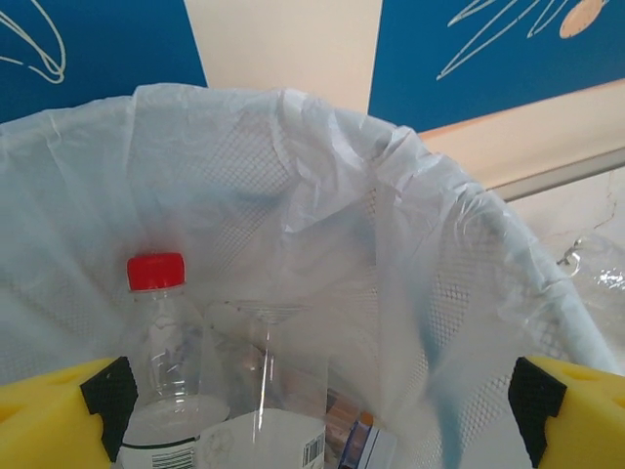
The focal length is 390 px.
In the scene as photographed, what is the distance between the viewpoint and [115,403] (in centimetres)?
8.8

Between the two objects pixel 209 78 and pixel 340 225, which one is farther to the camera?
pixel 209 78

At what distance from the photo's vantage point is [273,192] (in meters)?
0.192

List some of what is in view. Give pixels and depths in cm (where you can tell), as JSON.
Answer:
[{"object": "bin", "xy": [323, 195], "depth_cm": 18.0}, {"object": "red-capped bottle", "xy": [161, 362]}]

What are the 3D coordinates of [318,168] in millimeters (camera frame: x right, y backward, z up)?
(3, -171, 29)

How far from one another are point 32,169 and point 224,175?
3.14 inches

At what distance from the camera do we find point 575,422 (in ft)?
0.233

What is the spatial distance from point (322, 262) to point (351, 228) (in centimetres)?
4.1

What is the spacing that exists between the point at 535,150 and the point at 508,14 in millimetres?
231

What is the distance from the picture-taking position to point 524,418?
0.088m

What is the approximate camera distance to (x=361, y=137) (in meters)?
0.153

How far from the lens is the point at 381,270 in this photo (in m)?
0.184

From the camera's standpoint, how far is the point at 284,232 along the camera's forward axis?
0.209 metres

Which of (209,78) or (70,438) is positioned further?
(209,78)

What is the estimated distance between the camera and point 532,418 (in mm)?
85

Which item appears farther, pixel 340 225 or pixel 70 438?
pixel 340 225

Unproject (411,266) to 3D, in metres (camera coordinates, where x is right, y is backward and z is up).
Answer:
(0.043, -0.167, -0.014)

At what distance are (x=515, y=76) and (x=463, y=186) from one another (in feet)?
0.917
